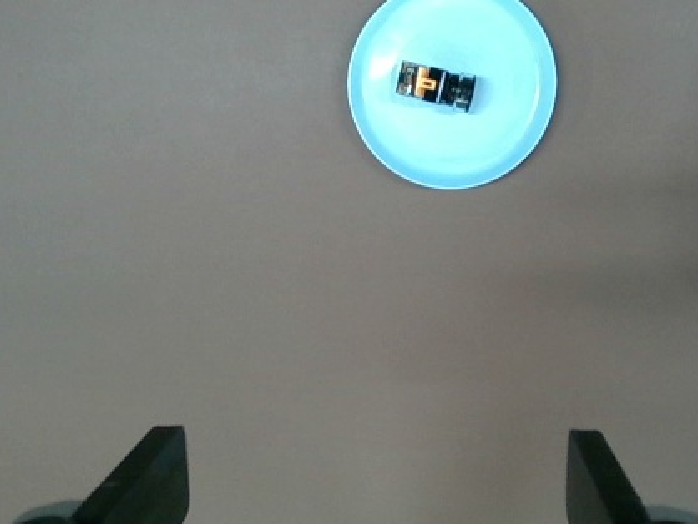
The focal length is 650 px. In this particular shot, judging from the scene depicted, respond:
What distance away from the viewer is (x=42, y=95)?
649 millimetres

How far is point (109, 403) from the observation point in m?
0.717

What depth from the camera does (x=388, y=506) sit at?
69.0cm

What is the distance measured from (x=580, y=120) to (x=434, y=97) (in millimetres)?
138

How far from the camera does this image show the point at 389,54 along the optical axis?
1.881ft

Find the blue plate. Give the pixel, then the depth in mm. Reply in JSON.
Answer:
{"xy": [455, 154], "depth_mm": 586}

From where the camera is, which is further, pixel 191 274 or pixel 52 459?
pixel 52 459

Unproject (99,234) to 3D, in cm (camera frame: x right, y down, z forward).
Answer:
(-24.7, -2.9, 67.3)

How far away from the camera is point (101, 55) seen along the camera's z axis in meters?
0.629

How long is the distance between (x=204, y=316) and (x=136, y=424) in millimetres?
147

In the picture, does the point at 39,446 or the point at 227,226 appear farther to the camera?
the point at 39,446

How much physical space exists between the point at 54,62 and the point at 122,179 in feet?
0.417

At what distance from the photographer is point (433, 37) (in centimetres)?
56.4

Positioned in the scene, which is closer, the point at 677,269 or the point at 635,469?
the point at 677,269

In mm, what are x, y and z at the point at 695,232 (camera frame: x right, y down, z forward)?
(321, -26, 569)

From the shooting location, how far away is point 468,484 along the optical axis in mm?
669

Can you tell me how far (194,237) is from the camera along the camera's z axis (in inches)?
25.84

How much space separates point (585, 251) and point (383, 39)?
271 mm
